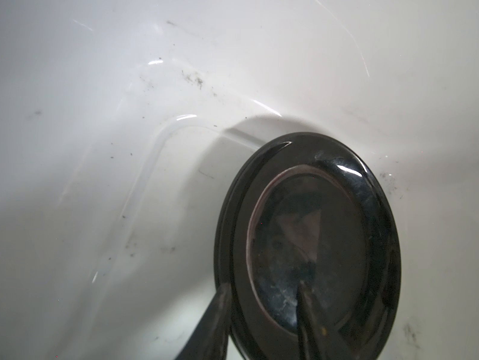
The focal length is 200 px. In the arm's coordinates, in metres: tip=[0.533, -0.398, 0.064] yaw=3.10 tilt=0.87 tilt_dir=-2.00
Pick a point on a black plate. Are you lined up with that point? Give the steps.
Black plate: pixel (312, 237)
Where the gripper would land if lowered vertically: (252, 288)
Offset right in the image ≈ 0.049 m
Offset up in the image ≈ 0.025 m
Image right, in the arm's axes = (cos(yaw), sin(yaw)) = (cos(3.10), sin(3.10)) = (-0.999, 0.042)
Image up, in the arm's axes = (-sin(yaw), cos(yaw)) = (-0.042, -0.999)
Move = offset right × image right + offset up × image up = 0.049 × (-0.999, 0.042) + 0.025 × (-0.042, -0.999) = (-0.050, -0.023) m
New position = tip + move = (0.533, -0.398) + (-0.050, -0.023) = (0.483, -0.421) m
Distance to move = √((-0.050)² + (-0.023)²) = 0.055 m
Lined up (within 0.02 m)? 0.055 ≥ 0.02, so no
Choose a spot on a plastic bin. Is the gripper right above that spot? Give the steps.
Plastic bin: pixel (101, 93)
Where the gripper would land if lowered vertically: (252, 288)
Offset right in the image ≈ -0.083 m
Offset up in the image ≈ 0.092 m
Image right, in the arm's axes = (cos(yaw), sin(yaw)) = (cos(3.10), sin(3.10)) = (-0.999, 0.042)
Image up, in the arm's axes = (-sin(yaw), cos(yaw)) = (-0.042, -0.999)
Move = offset right × image right + offset up × image up = -0.083 × (-0.999, 0.042) + 0.092 × (-0.042, -0.999) = (0.079, -0.095) m
New position = tip + move = (0.533, -0.398) + (0.079, -0.095) = (0.612, -0.493) m
Distance to move = √(0.079² + (-0.095)²) = 0.124 m
Lined up (within 0.02 m)? 0.124 ≥ 0.02, so no
